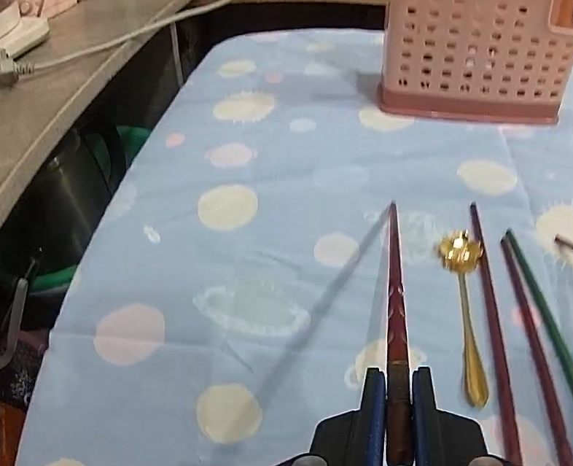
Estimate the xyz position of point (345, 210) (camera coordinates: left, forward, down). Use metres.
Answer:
(-0.042, 0.316, -0.016)

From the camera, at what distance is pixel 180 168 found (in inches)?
14.43

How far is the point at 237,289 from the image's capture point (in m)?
0.28

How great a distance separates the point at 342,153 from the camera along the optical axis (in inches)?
14.26

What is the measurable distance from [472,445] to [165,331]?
21.4 centimetres

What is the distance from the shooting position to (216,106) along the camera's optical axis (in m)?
0.44

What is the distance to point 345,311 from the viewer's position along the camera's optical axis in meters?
0.26

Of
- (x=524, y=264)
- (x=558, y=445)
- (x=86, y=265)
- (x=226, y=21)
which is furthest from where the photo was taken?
(x=226, y=21)

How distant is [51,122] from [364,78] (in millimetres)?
314

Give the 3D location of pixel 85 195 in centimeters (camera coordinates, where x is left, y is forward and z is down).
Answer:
(27.9, 57.1, -5.3)

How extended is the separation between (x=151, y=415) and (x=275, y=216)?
158mm

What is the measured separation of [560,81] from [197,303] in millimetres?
374

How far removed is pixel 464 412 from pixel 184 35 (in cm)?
74.0

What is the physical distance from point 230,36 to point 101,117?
0.847 feet

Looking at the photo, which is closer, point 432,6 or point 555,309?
point 555,309

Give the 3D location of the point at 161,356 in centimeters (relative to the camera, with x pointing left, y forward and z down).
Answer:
(7.5, 24.8, 6.9)

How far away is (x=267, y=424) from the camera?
21.5 cm

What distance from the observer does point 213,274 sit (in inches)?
11.27

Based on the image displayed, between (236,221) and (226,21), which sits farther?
(226,21)

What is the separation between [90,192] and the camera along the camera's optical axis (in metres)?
0.58

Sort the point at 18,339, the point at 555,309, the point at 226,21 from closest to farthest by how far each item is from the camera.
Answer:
the point at 555,309 < the point at 18,339 < the point at 226,21

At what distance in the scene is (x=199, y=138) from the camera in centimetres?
39.7

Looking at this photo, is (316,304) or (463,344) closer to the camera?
(463,344)
